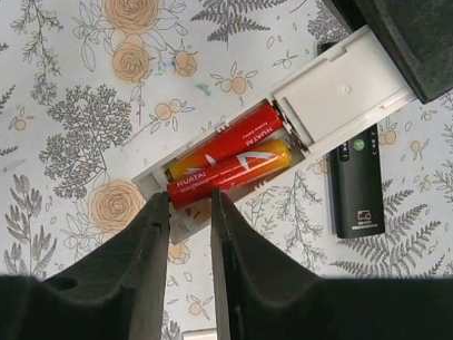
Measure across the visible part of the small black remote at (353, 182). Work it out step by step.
True size: about 3.8 cm
Edge pixels: (332, 184), (381, 180)
Size in the image = sqrt((381 - 332)^2 + (184 - 180)^2) = 49 px
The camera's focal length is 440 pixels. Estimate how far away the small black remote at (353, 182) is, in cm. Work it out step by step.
Depth = focal length * true size / size in the image = 440 * 3.8 / 49 = 34.1 cm
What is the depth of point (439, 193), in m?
0.361
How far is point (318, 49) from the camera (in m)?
0.341
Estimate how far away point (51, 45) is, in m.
0.310
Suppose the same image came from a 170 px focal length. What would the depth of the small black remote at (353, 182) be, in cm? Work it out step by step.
Depth = focal length * true size / size in the image = 170 * 3.8 / 49 = 13.2 cm
